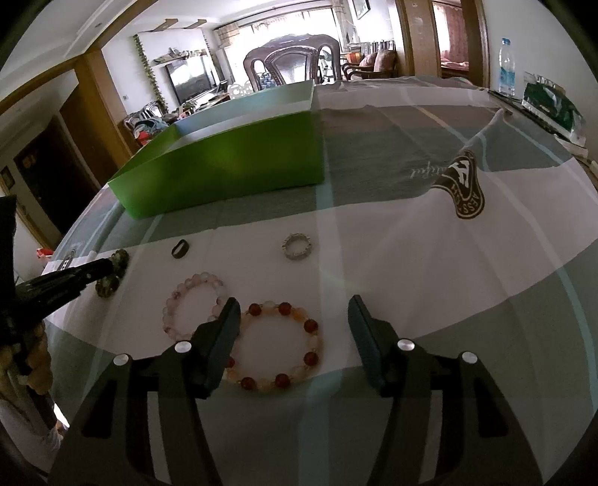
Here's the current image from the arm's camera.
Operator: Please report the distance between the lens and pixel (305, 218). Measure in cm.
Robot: Roughly 19.0 centimetres from the viewpoint.
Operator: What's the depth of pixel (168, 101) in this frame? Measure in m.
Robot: 3.037 metres or so.
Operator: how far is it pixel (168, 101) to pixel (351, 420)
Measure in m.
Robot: About 4.548 metres, straight-line.
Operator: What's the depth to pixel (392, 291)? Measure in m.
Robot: Around 0.128 metres.
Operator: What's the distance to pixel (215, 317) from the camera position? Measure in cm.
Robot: It's about 13.9 centimetres away.
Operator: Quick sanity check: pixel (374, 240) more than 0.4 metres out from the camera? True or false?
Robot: False.
